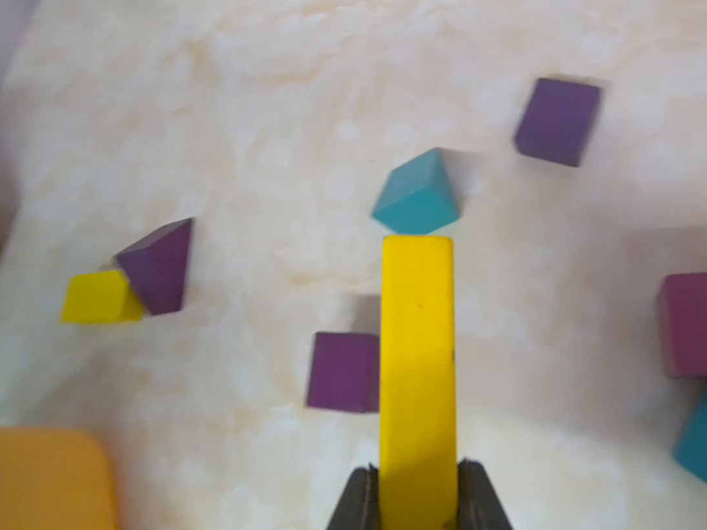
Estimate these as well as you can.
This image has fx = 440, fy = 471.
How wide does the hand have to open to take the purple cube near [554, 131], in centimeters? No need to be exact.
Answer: Close to 3 centimeters.
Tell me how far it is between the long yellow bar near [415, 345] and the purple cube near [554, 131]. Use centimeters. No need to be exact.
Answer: The distance is about 14 centimeters.
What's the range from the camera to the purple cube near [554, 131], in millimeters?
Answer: It's roughly 190 millimeters from the lens.
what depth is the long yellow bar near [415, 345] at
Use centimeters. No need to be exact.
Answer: Around 9 centimeters.
